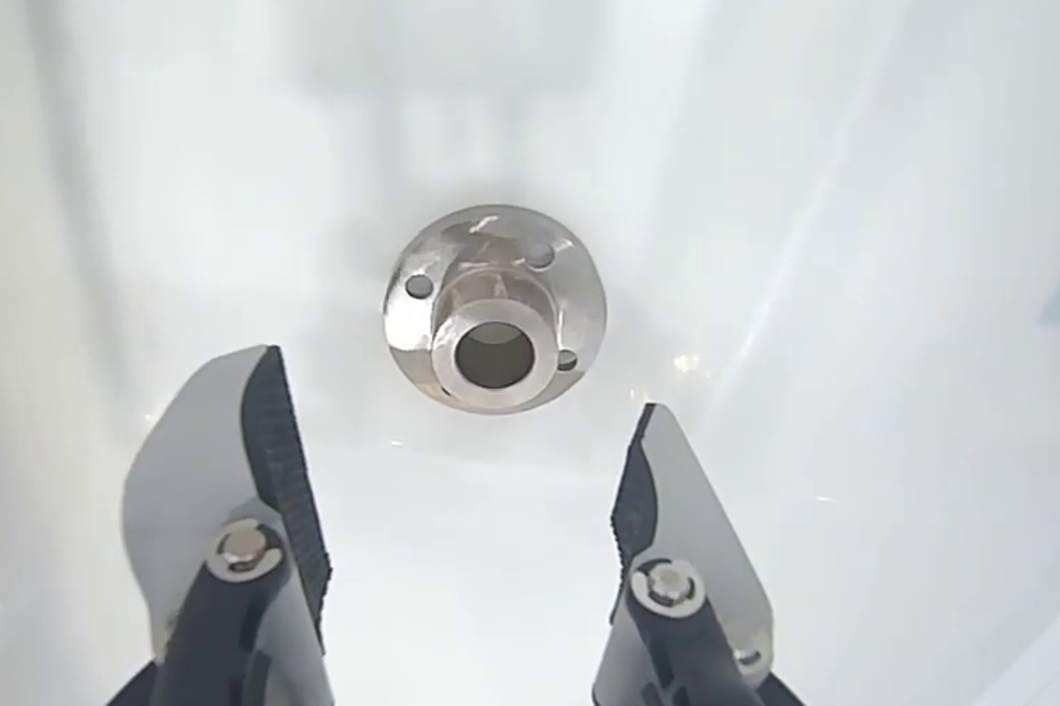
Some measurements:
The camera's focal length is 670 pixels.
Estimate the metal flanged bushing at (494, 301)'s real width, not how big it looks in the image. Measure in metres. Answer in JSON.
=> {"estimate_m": 0.05}
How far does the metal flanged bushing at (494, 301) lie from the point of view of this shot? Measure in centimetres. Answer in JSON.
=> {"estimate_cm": 15}
